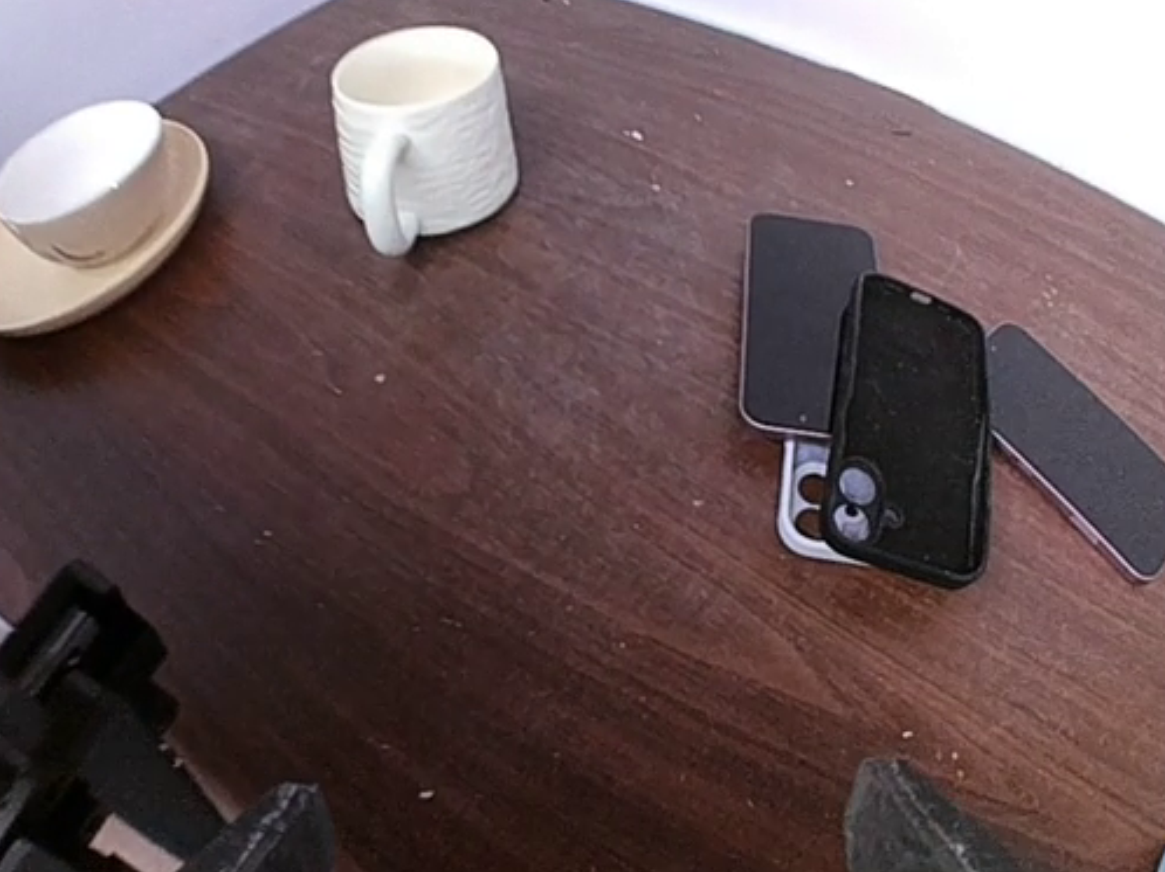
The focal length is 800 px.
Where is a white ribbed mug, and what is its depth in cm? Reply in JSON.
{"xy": [419, 136], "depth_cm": 38.0}
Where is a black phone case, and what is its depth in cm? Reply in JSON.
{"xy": [929, 492], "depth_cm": 30.8}
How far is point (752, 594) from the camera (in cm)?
30.6
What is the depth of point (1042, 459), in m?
0.331
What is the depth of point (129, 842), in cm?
23.8
